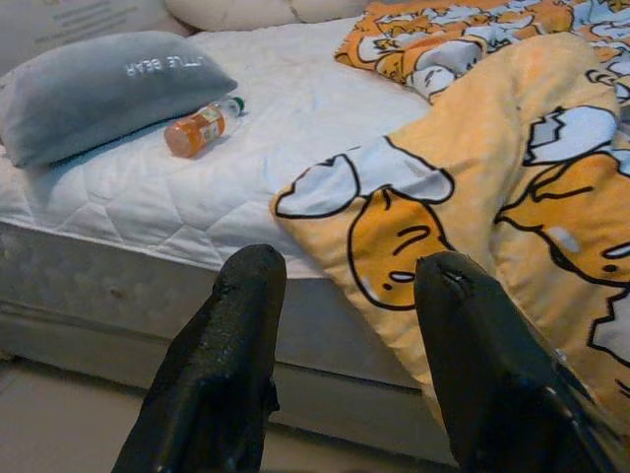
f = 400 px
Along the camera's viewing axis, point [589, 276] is 37.8 cm out.
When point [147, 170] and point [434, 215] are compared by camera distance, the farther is point [147, 170].
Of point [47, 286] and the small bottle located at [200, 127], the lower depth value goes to the small bottle located at [200, 127].
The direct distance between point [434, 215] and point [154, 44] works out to 59.5 cm.
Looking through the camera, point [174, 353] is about 6.4 cm away.
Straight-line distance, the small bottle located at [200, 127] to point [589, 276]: 53.9 cm.
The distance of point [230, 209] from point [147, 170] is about 18.0 cm.
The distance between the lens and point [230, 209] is 53.6 cm.
